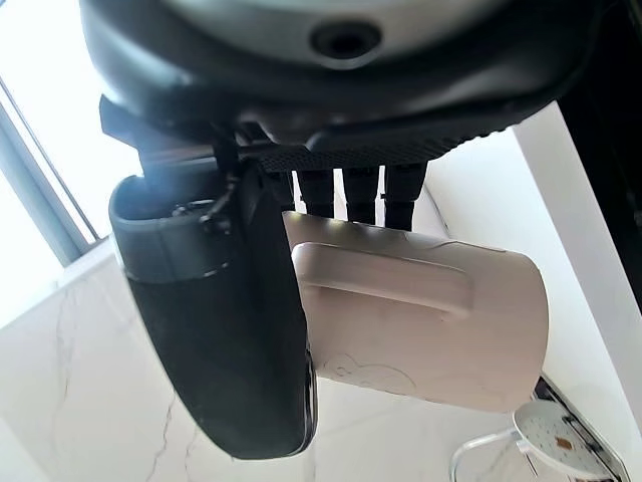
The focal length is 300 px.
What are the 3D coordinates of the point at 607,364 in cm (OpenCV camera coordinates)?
(32.6, 12.8, 34.0)

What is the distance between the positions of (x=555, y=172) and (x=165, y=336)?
32.8 cm

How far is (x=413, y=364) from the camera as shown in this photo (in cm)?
11.0

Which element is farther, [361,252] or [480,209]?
[480,209]

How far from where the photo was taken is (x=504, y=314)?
0.114 metres

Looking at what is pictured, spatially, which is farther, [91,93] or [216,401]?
[91,93]

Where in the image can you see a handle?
(386, 286)

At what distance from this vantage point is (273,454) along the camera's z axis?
0.239ft

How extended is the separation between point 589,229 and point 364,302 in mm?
279

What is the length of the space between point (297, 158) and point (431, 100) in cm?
4.6

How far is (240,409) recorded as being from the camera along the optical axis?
0.066 m

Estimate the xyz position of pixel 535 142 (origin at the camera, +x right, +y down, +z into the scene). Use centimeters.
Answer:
(19.1, -9.7, 26.9)

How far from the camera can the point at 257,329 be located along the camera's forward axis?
61mm

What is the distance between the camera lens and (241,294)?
0.057 metres

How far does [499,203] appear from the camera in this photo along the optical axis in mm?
416

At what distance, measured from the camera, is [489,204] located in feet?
1.496

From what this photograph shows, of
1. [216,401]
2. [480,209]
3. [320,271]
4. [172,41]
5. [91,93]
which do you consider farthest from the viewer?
[91,93]
